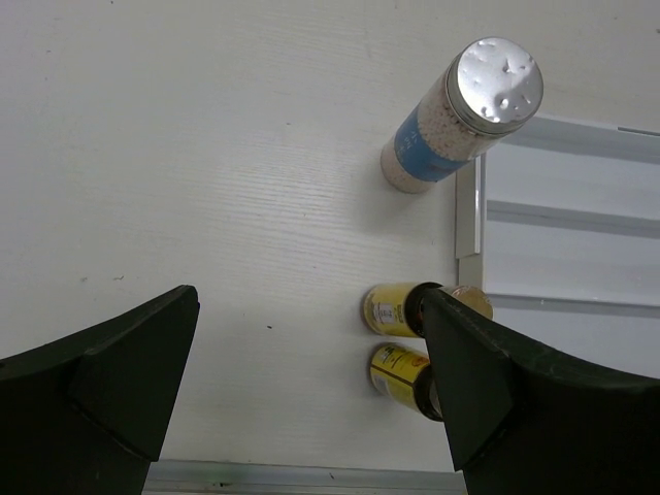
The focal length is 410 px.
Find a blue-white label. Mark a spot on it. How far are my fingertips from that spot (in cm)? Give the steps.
Where the fingertips would meet: pixel (307, 297), depth ~ 14.9 cm
Blue-white label: pixel (418, 159), depth ~ 31.3 cm
Ahead = object depth - fingertip depth = 31.3 - 14.9 = 16.4 cm
Right of the fingertips ~ 8.0 cm
Down from the fingertips ~ -8.8 cm
Total distance = sqrt(ahead**2 + right**2 + down**2) = sqrt(16.4**2 + 8.0**2 + (-8.8)**2) = 20.3 cm
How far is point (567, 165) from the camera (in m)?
0.402
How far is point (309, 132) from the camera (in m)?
0.372
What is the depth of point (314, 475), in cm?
33.3
